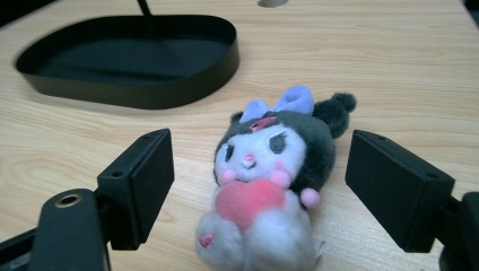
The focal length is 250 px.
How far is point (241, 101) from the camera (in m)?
0.237
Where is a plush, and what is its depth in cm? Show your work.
Position in the image: (275, 155)
Endpoints: (215, 165), (318, 190)
Size in pixels = √((318 - 215)² + (190 - 165)²) = 106 px
True size ≈ 5.5 cm
Depth = focal length × true size / size in pixels = 250 × 5.5 / 106 = 13.0 cm
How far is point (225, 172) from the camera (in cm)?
12.2
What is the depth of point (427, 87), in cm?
21.5
